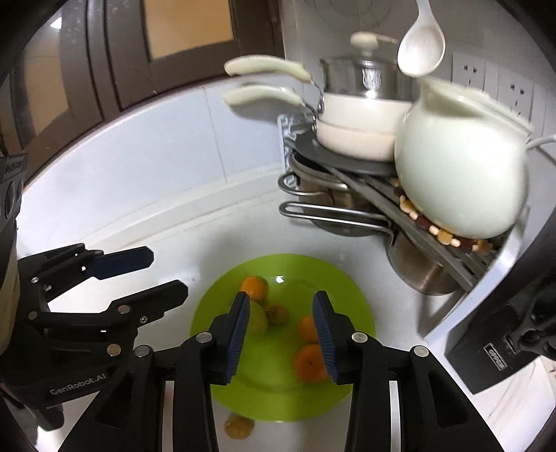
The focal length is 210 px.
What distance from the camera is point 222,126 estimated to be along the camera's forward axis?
0.346 metres

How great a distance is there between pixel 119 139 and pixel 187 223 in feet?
0.741

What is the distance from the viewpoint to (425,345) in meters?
0.202

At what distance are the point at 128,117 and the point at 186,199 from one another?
0.677 feet

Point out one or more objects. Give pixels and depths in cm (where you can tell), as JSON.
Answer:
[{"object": "corner rack", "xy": [348, 170], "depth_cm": 25.0}, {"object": "brownish round fruit", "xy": [277, 313], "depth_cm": 23.4}, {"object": "white ceramic pot", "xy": [459, 174], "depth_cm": 11.2}, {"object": "lime green plate", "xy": [345, 280], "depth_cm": 26.6}, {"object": "green apple", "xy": [258, 317], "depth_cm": 21.6}, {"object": "brown fruit", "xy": [238, 425]}]

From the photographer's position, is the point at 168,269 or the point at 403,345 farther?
the point at 168,269

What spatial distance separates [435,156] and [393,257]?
18.3cm

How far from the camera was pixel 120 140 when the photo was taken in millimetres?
273

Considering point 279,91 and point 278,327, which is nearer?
point 278,327

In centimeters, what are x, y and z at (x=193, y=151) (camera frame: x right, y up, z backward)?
(-16.4, 16.3, -35.4)

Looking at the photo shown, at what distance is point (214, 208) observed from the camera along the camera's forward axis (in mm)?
431

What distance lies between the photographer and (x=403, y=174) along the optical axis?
172mm

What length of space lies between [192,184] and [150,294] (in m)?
0.340

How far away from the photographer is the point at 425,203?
0.158 m

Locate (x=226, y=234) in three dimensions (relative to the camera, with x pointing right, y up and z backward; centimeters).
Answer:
(-10.0, 0.7, -38.0)

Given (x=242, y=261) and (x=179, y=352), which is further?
(x=242, y=261)

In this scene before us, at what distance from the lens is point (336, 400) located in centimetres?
16.3

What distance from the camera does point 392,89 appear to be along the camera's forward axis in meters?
0.198
